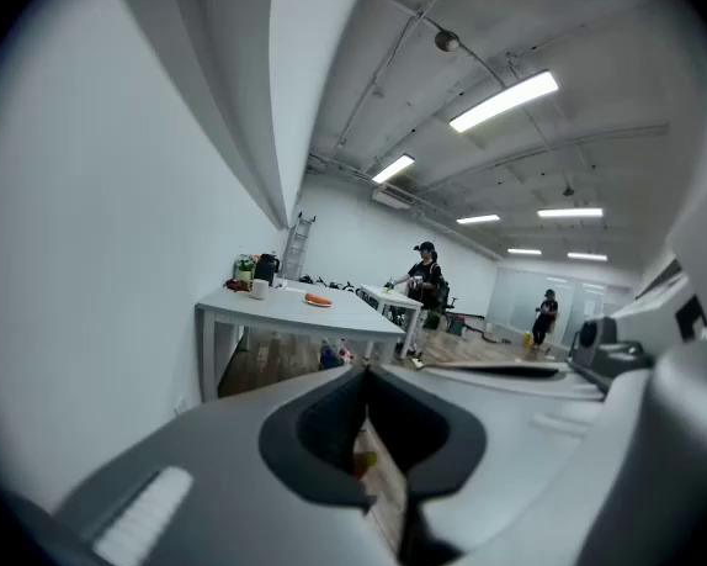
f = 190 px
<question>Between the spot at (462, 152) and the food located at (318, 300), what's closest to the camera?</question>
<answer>food located at (318, 300)</answer>
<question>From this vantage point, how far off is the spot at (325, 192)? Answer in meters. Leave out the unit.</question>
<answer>4.31</answer>
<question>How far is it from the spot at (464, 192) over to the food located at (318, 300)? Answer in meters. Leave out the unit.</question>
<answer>4.95</answer>
